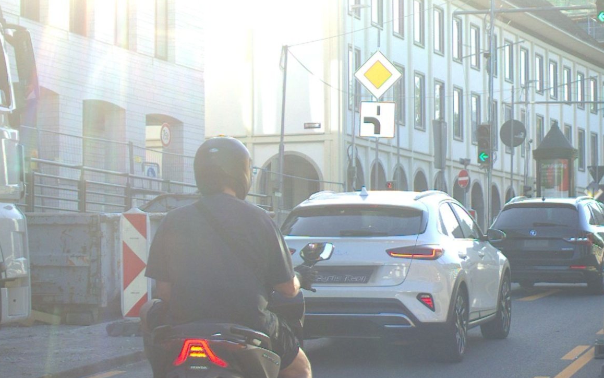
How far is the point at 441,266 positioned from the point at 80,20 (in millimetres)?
26642

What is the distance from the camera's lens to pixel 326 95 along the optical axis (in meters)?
59.8

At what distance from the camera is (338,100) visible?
196 feet

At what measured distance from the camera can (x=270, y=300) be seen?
785cm

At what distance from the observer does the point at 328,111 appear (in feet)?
196

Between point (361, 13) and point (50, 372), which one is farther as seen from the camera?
point (361, 13)

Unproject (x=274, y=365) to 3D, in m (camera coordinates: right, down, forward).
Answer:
(-0.12, 0.73, 7.50)

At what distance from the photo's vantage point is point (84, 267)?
68.2 ft

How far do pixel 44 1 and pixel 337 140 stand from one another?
21.4m

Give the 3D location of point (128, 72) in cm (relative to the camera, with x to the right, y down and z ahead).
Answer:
(-413, -274, 4268)

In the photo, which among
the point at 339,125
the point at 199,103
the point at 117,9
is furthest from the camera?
the point at 339,125

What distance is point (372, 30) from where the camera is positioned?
61.2m

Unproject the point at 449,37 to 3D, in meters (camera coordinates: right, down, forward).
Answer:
(5.78, -5.91, 69.91)

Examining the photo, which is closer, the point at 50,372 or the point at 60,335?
the point at 50,372

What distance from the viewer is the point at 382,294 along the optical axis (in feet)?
48.0

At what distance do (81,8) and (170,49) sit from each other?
16.7 feet

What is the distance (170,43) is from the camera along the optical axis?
45.2 meters

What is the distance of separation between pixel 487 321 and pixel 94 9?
89.2 ft

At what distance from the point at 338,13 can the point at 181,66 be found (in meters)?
14.9

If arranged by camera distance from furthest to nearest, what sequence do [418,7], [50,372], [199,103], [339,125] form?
[418,7]
[339,125]
[199,103]
[50,372]

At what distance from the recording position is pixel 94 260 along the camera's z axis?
2074 cm

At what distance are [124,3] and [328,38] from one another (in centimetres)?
1807

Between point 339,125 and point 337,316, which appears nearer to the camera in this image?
point 337,316
